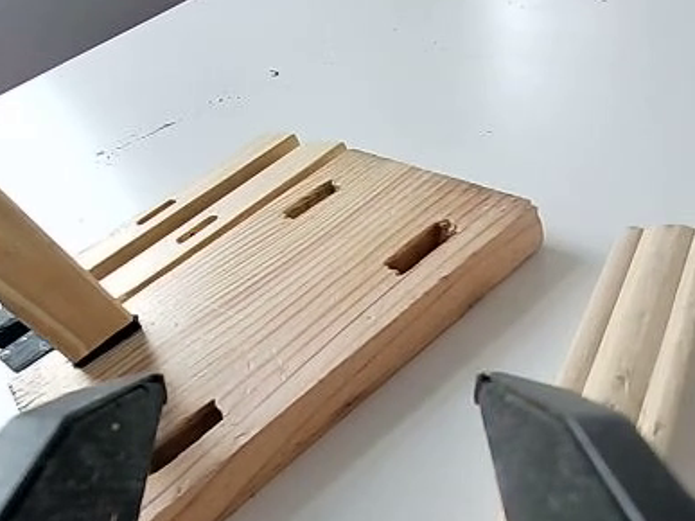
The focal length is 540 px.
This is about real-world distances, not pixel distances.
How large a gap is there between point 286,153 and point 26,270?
0.620 feet

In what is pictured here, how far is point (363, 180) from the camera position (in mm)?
292

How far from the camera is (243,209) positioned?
31.1 centimetres

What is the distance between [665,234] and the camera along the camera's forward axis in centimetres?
20.6

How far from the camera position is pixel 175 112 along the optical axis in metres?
0.537

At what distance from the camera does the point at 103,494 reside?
0.238 feet

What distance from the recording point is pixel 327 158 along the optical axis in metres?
0.328

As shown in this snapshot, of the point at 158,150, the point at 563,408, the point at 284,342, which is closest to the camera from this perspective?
the point at 563,408

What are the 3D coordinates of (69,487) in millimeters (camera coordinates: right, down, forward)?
(-35, 28, 64)

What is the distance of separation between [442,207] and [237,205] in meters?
0.126

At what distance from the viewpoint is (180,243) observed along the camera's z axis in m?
0.304

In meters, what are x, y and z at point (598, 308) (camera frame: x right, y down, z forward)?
(0.086, 0.017, 0.187)

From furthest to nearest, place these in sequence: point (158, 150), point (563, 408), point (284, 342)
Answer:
point (158, 150), point (284, 342), point (563, 408)

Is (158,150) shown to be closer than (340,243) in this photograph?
No

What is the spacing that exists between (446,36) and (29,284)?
383 millimetres

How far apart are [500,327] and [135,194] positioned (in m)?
0.312

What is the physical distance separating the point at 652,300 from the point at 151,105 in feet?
1.698

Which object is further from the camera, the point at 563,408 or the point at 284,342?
the point at 284,342

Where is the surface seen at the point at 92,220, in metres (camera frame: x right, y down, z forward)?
(-0.188, -0.028, 0.412)

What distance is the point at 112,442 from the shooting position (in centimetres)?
7.7

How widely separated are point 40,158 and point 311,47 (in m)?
0.283

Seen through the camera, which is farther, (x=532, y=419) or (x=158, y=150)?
(x=158, y=150)

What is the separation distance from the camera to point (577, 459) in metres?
0.063
